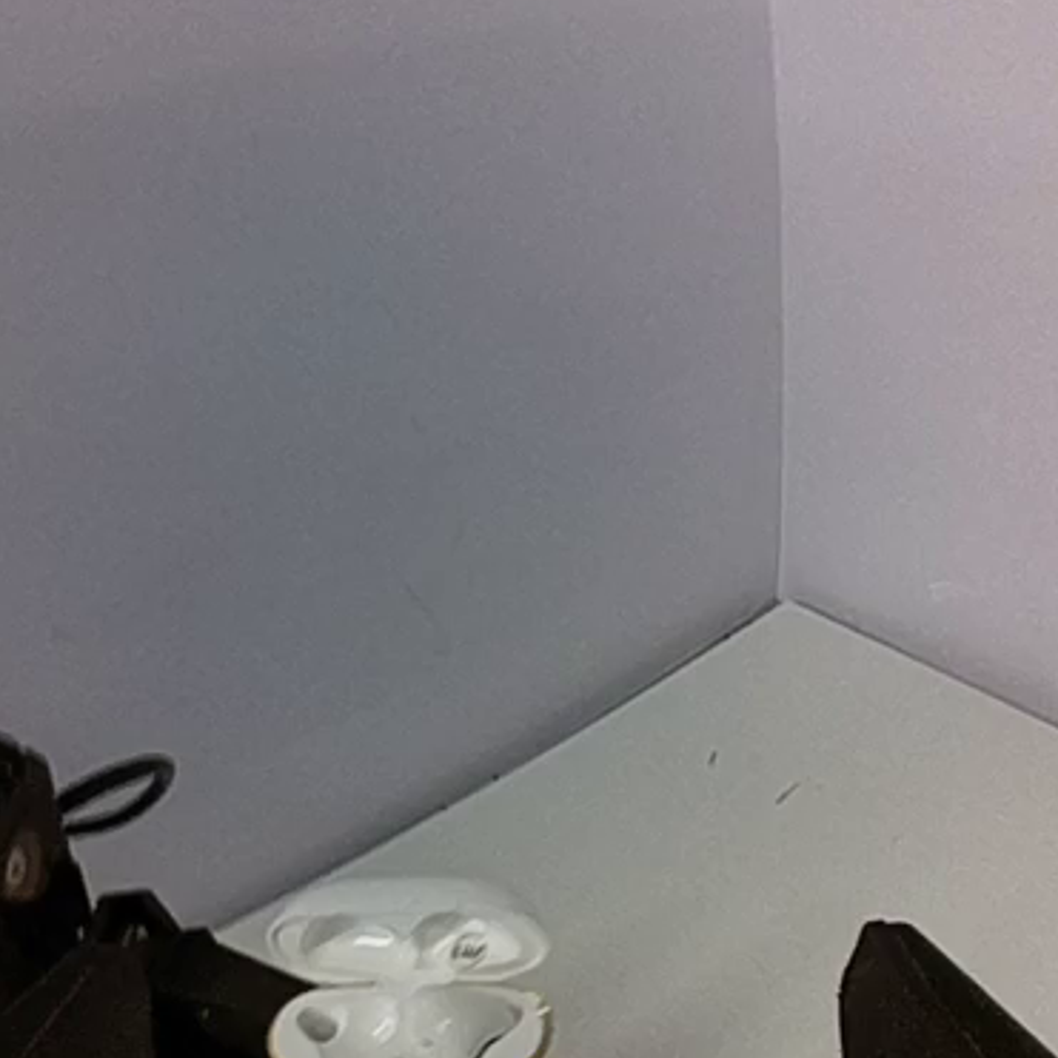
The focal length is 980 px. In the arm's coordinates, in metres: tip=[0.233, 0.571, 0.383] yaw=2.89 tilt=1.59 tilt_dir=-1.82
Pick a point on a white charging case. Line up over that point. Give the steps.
White charging case: at (409, 1022)
Going straight down, the gripper lands: below the image
Gap right in the image: about -0.022 m
Gap up in the image: about 0.042 m
Image right, in the arm's axes = (cos(yaw), sin(yaw)) = (cos(2.89), sin(2.89)) = (-0.969, 0.249)
Image up, in the arm's axes = (-sin(yaw), cos(yaw)) = (-0.249, -0.969)
Move = gap right * image right + gap up * image up = -0.022 * (-0.969, 0.249) + 0.042 * (-0.249, -0.969) = (0.011, -0.046) m
Goal = tip + move = (0.233, 0.571) + (0.011, -0.046) = (0.244, 0.525) m
Distance to move = sqrt(0.011^2 + (-0.046)^2) = 0.047 m
Lined up to begin with (within 0.02 m)? 0.047 >= 0.02, so no
